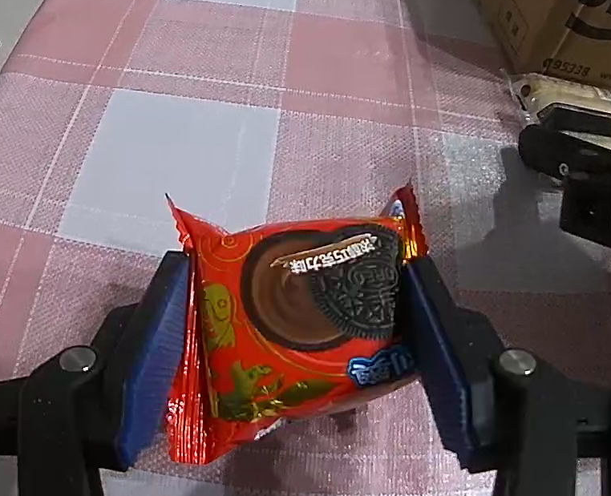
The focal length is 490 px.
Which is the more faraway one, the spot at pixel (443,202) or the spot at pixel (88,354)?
the spot at pixel (443,202)
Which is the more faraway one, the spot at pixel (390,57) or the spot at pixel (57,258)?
the spot at pixel (390,57)
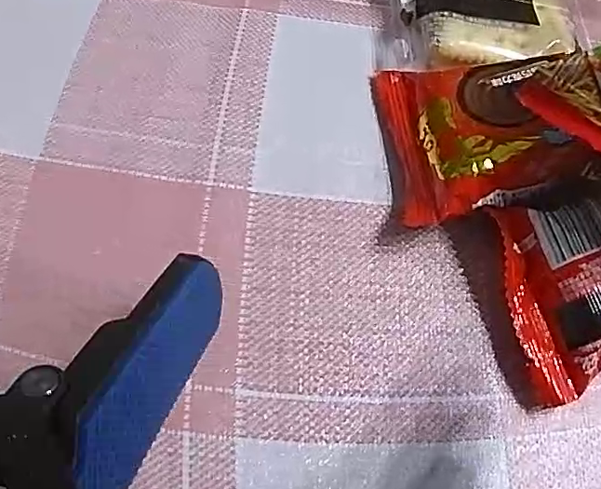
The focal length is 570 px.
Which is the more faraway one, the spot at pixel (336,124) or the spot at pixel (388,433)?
the spot at pixel (336,124)
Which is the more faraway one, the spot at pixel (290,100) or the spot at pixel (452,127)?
the spot at pixel (290,100)
